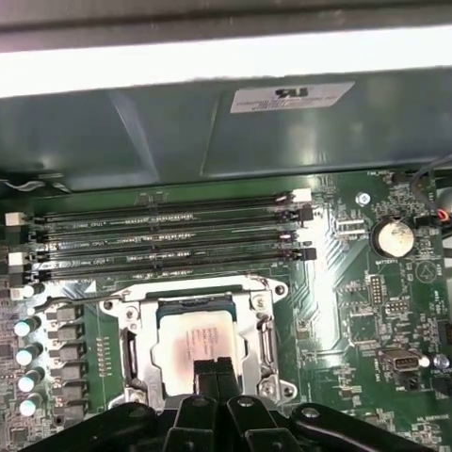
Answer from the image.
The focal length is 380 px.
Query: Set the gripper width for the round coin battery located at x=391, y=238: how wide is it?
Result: Roughly 2.3 cm.
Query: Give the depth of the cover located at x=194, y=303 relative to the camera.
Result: Somewhere near 20.0 cm.
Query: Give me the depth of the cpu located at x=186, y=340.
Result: About 19.6 cm from the camera.
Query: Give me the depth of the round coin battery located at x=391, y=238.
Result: About 20.4 cm.
